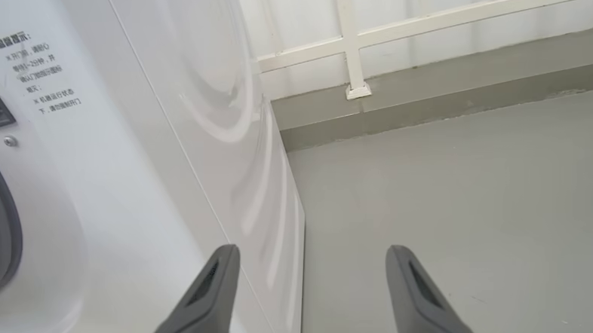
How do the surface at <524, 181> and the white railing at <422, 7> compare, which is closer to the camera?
The surface at <524, 181> sits closer.
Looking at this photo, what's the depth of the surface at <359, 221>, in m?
It's 0.723 m away.
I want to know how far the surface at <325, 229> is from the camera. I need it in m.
About 0.731 m from the camera.
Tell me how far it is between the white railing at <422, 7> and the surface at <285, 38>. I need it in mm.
Somewhere around 361 mm.
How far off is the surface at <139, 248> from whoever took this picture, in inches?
Looks like 11.0 in.
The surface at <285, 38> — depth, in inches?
39.9 in from the camera.
